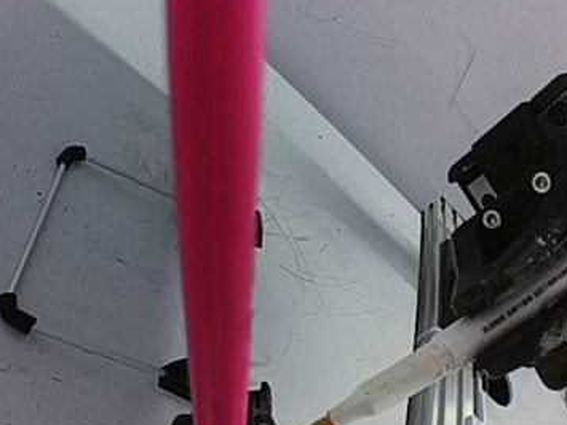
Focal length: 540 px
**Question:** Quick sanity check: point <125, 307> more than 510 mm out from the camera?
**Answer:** no

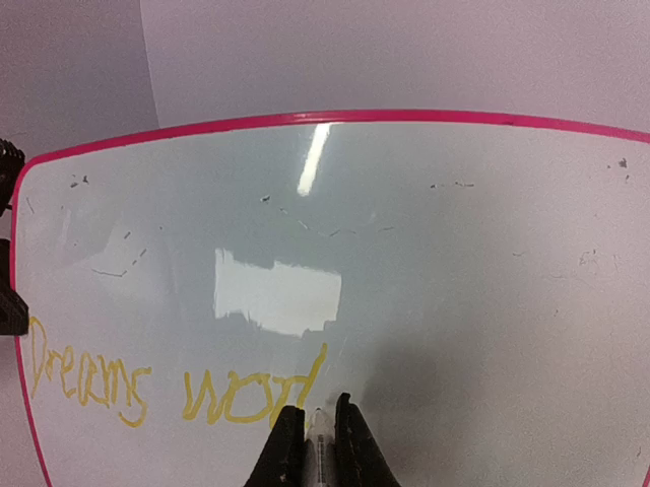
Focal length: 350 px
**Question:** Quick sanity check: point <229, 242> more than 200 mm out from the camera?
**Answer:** no

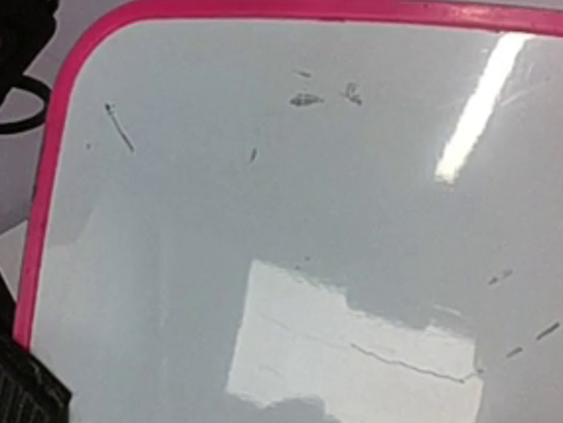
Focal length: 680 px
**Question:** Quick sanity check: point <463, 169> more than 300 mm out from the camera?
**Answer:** no

